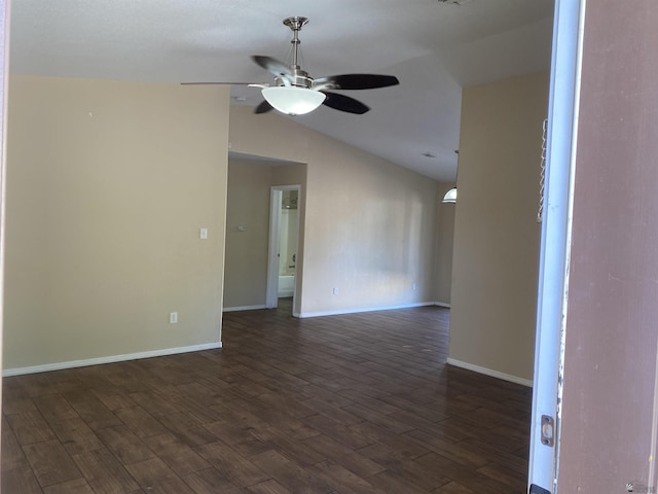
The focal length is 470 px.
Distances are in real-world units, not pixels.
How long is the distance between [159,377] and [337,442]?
79.6 inches

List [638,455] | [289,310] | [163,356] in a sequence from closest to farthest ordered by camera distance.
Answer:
1. [638,455]
2. [163,356]
3. [289,310]

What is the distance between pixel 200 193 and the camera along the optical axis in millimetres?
5238

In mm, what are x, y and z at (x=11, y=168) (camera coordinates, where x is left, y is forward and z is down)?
(2758, 4074, -684)

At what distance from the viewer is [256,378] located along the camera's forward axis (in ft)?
14.6

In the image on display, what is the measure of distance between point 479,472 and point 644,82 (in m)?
2.76

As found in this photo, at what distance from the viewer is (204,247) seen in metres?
5.31

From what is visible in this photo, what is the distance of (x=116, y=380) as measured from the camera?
4215 mm

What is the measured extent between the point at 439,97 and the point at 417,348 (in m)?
3.02

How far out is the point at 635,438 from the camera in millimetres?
637

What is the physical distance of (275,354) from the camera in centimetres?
530

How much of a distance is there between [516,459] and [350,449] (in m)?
1.08

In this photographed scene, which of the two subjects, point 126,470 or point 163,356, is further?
point 163,356

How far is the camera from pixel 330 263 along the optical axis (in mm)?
7773

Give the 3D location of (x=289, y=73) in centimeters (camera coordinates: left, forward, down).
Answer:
(27, 317, -117)

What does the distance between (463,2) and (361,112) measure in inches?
46.7

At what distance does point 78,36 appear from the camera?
333cm

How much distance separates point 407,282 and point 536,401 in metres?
8.61

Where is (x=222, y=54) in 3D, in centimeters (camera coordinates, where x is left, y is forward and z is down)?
(90, 397, -164)

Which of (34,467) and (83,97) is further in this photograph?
(83,97)

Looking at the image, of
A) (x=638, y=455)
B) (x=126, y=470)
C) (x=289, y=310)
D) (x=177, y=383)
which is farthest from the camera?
(x=289, y=310)

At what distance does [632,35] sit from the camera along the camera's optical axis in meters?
0.65

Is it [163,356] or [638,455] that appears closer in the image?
[638,455]
